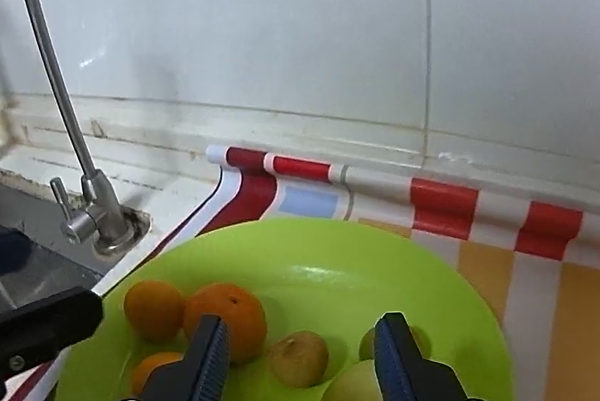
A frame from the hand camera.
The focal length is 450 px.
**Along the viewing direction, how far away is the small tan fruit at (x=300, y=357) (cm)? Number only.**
19.8

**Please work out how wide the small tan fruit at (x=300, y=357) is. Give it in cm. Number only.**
2.8

